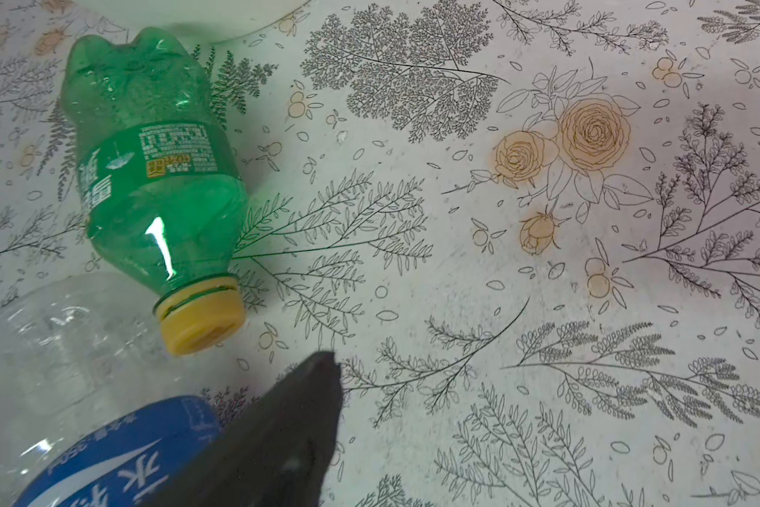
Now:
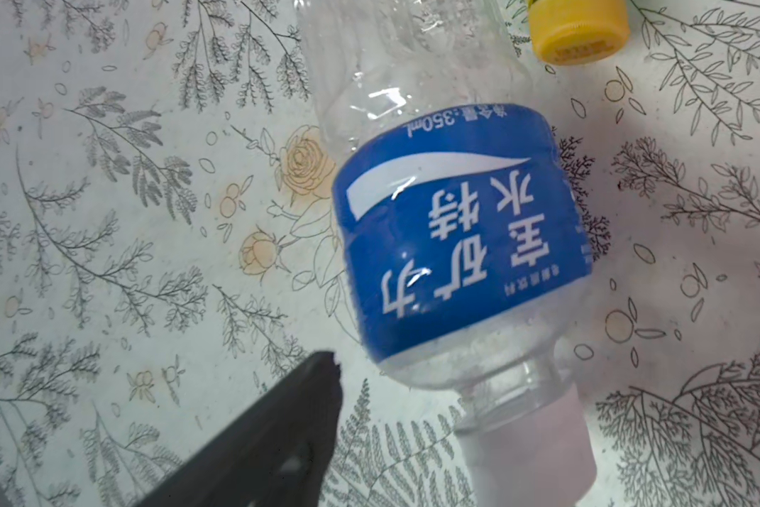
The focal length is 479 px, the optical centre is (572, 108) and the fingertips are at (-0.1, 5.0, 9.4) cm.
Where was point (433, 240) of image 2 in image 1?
out of view
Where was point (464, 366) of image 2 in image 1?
out of view
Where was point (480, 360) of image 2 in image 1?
out of view
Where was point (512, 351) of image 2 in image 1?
out of view
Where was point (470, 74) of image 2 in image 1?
[109, 400]
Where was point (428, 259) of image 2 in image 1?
out of view
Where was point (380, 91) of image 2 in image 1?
[31, 447]
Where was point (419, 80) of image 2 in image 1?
[64, 425]
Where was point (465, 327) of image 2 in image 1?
out of view
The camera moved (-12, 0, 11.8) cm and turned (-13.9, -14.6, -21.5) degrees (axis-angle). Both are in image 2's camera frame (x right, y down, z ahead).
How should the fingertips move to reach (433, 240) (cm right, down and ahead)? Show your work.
Same point in image 1: out of view, so can't triangulate
Estimated depth ≈ 10.5 cm
Right of the camera ≈ -3.1 cm
Down from the camera ≈ 2.7 cm
From the fingertips = (right, down, depth) - fingertips = (-3.1, 2.7, 10.5) - (-0.1, 5.0, 9.4) = (-3.0, -2.3, 1.1) cm
Would closing now pinch that exact spot? no
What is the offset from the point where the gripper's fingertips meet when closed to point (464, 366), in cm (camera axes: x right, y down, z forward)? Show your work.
Same point in image 1: out of view, so can't triangulate
Estimated depth ≈ 10.8 cm
Right of the camera ≈ -2.4 cm
Down from the camera ≈ 5.4 cm
From the fingertips = (right, down, depth) - fingertips = (-2.4, 5.4, 10.8) - (-0.1, 5.0, 9.4) = (-2.3, 0.4, 1.4) cm
Would closing now pinch that exact spot? maybe
